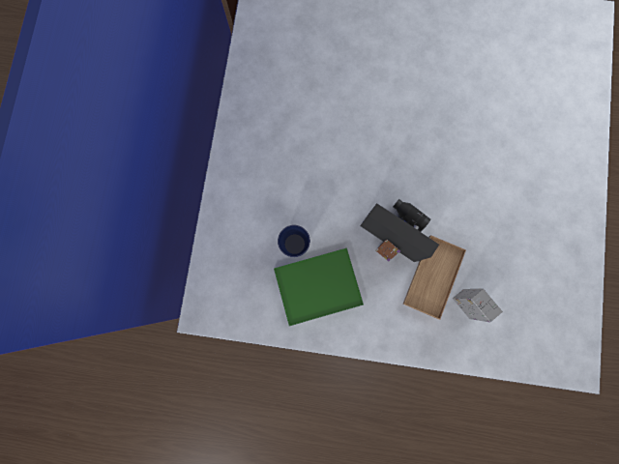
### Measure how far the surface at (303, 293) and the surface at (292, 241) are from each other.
0.151 m

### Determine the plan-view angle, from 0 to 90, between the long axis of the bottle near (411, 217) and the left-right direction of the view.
39 degrees

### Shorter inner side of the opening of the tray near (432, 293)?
0.102 m

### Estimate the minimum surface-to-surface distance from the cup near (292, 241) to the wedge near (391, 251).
0.198 m

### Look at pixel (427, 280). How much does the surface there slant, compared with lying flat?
0 degrees

